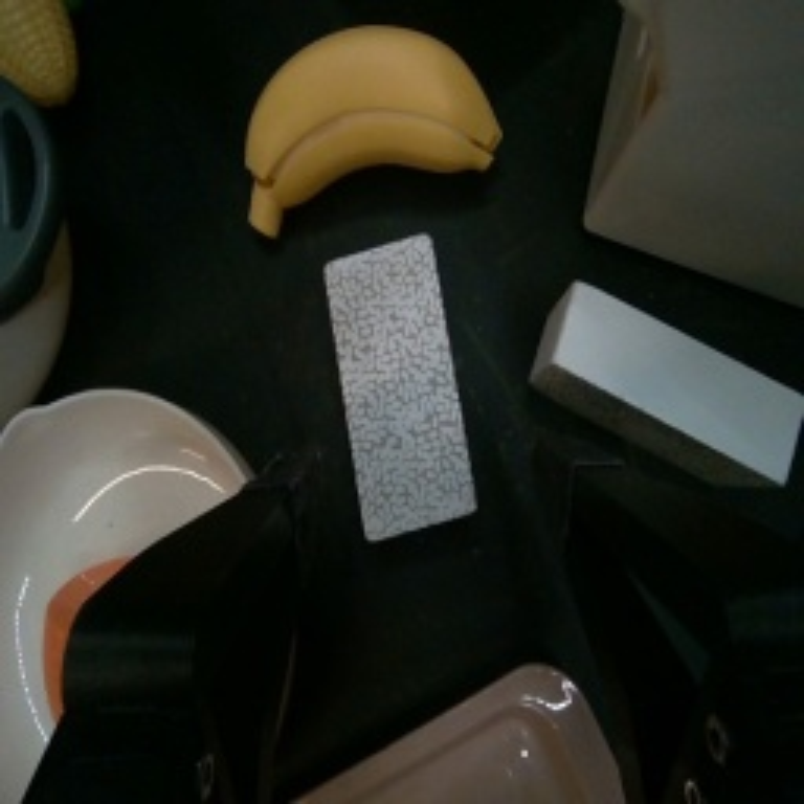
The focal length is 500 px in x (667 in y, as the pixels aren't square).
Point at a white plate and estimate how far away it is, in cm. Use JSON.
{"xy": [111, 504], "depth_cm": 17.9}
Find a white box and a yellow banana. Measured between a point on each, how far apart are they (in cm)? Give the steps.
White box: at (676, 378), depth: about 14.3 cm
Yellow banana: at (378, 120), depth: about 16.7 cm
Offset in the image plane: about 11.1 cm
Depth offset = 16.7 - 14.3 = 2.4 cm
Total distance = sqrt(offset in the image plane^2 + depth offset^2) = sqrt(11.1^2 + 2.4^2) = 11.4 cm
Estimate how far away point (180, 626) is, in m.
0.07
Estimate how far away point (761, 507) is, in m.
0.17
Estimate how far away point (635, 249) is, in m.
0.18
